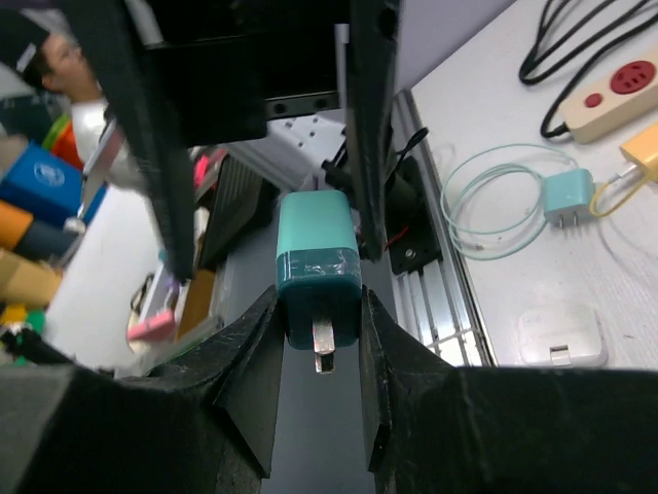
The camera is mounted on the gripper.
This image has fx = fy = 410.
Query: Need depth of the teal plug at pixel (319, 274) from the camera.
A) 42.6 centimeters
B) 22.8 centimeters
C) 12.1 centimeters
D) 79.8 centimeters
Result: C) 12.1 centimeters
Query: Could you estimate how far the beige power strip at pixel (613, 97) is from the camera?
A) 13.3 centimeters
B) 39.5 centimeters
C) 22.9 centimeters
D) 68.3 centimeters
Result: B) 39.5 centimeters
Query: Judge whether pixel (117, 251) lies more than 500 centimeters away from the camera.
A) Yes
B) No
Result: B) No
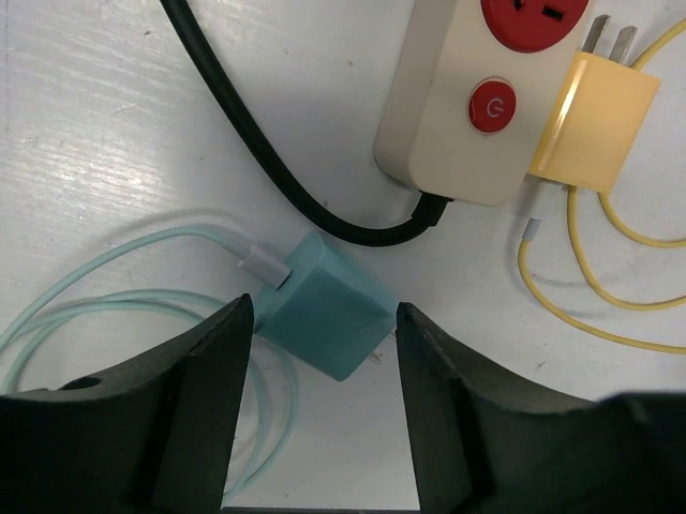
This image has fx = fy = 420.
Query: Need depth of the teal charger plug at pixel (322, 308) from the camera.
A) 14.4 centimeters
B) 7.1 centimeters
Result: A) 14.4 centimeters
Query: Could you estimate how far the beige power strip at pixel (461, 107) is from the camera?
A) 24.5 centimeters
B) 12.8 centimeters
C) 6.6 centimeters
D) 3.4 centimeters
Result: B) 12.8 centimeters
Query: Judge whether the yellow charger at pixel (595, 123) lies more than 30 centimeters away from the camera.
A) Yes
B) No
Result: B) No
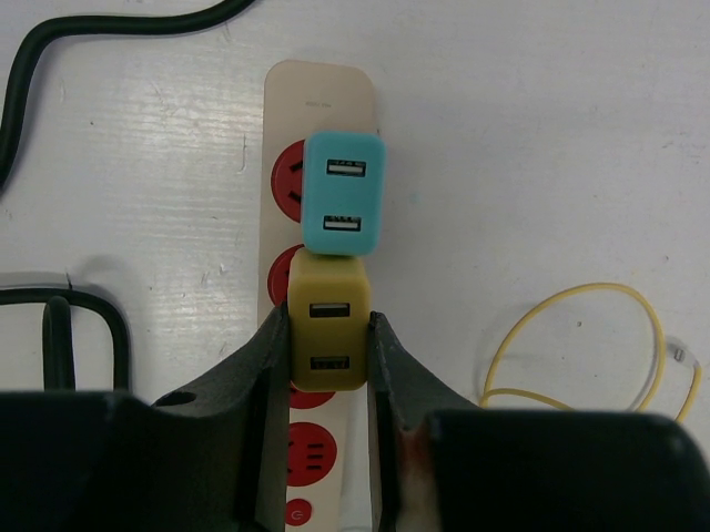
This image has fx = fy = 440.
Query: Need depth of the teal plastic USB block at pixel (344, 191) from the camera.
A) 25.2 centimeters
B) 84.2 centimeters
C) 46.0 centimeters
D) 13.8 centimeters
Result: D) 13.8 centimeters
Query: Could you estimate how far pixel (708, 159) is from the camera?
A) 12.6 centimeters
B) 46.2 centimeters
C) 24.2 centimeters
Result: C) 24.2 centimeters
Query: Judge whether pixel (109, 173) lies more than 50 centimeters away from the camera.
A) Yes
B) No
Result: B) No
